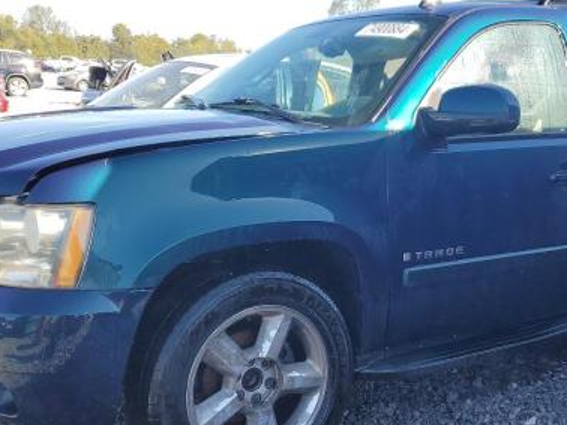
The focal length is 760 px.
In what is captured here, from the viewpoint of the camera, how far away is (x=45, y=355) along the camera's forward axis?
93.4 inches

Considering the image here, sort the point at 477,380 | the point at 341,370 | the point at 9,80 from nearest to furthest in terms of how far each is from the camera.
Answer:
1. the point at 341,370
2. the point at 477,380
3. the point at 9,80

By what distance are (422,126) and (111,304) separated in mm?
1343

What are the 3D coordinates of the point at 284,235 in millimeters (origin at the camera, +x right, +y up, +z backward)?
(4, -79, -2661)

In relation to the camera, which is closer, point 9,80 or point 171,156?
point 171,156

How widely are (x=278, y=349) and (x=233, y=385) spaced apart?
8.2 inches

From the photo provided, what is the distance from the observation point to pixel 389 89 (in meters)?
3.00

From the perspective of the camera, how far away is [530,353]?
411 centimetres

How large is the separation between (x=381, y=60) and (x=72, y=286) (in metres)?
1.59

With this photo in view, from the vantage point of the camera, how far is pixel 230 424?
113 inches

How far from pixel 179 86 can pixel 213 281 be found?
15.9 ft

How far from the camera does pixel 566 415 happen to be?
3344mm

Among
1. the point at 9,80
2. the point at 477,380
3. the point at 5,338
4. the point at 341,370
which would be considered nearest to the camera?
the point at 5,338

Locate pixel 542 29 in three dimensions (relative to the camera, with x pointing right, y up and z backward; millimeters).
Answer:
(1163, 821, -3425)

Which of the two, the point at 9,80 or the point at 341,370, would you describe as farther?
the point at 9,80

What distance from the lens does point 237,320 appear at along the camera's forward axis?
269 centimetres

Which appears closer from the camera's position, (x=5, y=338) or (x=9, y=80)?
(x=5, y=338)

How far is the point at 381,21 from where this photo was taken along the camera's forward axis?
349cm

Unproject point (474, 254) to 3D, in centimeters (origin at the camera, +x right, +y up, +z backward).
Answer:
(79, -17, -310)

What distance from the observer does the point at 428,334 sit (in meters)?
3.10

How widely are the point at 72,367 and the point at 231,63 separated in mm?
2115

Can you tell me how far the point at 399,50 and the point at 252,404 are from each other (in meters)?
1.55

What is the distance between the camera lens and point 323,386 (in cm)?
287
